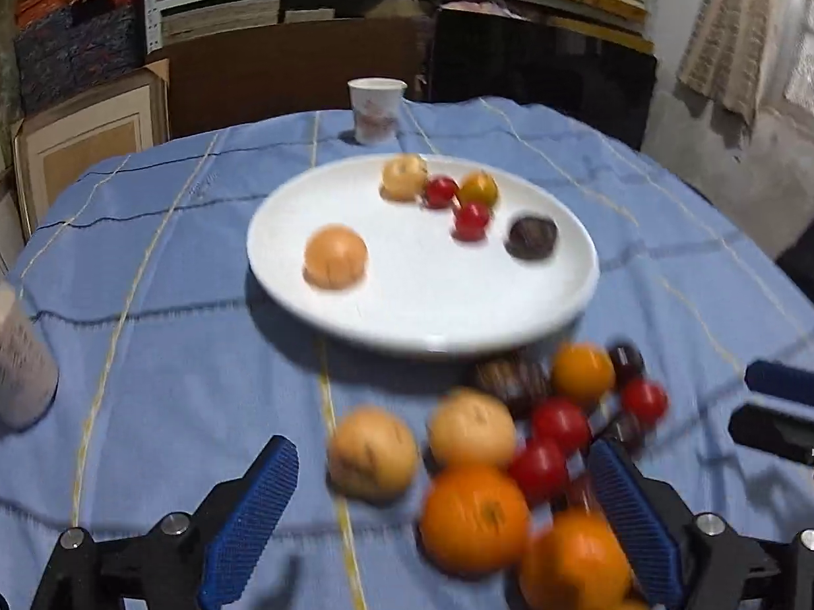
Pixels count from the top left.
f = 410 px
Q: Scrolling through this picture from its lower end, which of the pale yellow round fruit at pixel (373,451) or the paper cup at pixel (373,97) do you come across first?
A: The pale yellow round fruit
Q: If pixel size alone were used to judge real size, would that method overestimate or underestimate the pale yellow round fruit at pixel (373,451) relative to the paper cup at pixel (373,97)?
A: Overestimate
